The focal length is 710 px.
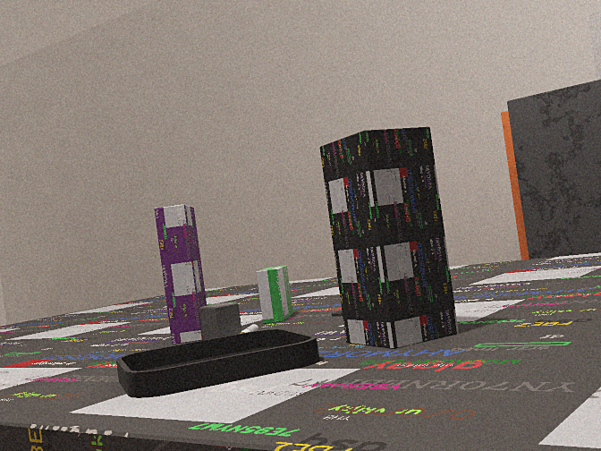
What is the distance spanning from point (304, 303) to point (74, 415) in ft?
2.21

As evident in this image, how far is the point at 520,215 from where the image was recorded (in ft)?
8.12

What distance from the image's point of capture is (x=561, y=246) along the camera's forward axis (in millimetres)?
2217

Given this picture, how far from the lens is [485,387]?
0.44 m

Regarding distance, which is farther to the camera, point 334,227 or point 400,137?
point 334,227

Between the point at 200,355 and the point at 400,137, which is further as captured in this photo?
the point at 200,355

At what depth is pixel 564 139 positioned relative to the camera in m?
2.19

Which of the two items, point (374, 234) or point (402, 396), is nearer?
point (402, 396)

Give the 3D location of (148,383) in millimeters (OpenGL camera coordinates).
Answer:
(-119, -123, -559)

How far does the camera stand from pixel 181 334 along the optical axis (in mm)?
876

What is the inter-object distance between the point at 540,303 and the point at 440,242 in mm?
201

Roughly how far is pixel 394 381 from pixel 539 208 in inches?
74.56

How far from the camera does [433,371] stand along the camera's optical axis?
50.9 centimetres

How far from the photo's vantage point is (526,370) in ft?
1.55

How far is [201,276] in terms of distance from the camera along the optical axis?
3.105ft

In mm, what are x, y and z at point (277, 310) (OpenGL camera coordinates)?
(-31, -115, -960)

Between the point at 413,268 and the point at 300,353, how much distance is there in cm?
13.0
